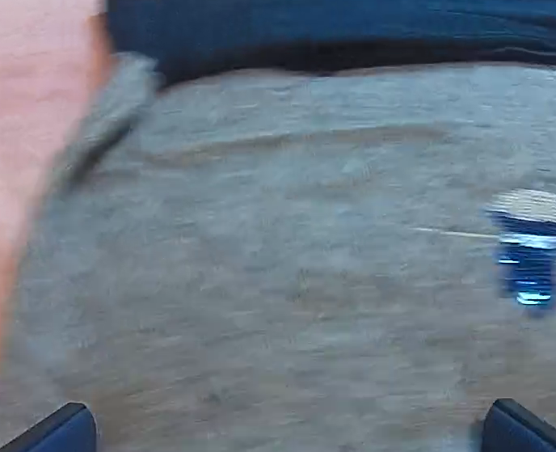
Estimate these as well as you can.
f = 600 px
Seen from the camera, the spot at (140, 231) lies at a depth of 19.9 centimetres.
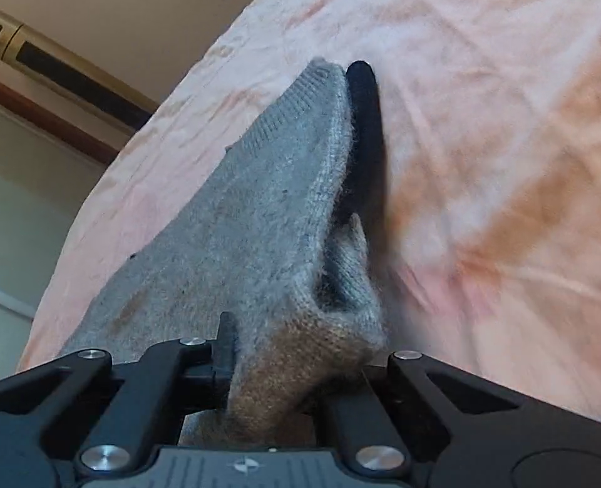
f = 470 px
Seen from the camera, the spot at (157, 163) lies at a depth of 56.6 centimetres.
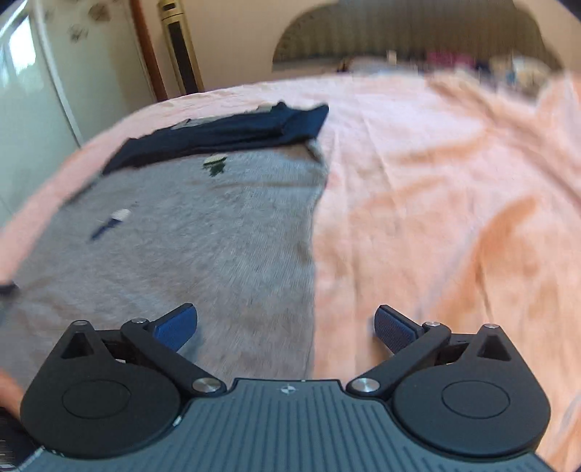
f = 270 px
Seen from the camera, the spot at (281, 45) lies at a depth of 118.2 centimetres.
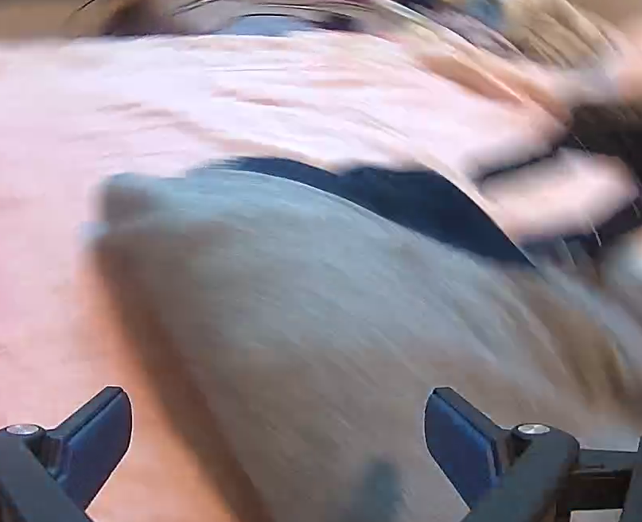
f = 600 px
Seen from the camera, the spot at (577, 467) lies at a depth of 8.9 centimetres.
